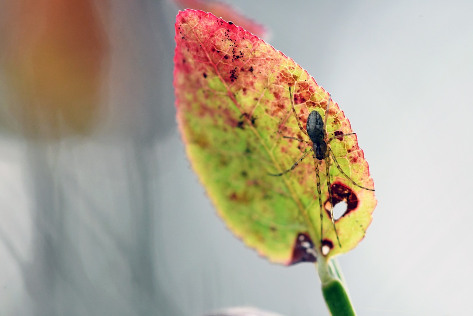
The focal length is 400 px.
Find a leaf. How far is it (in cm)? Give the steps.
Position in the image: (257, 146)
Edges: (181, 11), (333, 254)
Size in pixels = sqrt((333 - 181)^2 + (254 - 11)^2) = 287 px
Real size: about 2.5 cm
Depth = focal length * real size / size in pixels = 400 * 2.5 / 287 = 3.5 cm
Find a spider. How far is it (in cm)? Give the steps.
Position in the image: (319, 155)
Edges: (290, 86), (339, 246)
Size in pixels = sqrt((339 - 290)^2 + (246 - 86)^2) = 167 px
Real size: about 1.6 cm
Depth = focal length * real size / size in pixels = 400 * 1.6 / 167 = 3.8 cm
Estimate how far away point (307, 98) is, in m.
0.033
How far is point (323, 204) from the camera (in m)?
0.035
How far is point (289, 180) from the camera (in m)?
0.034
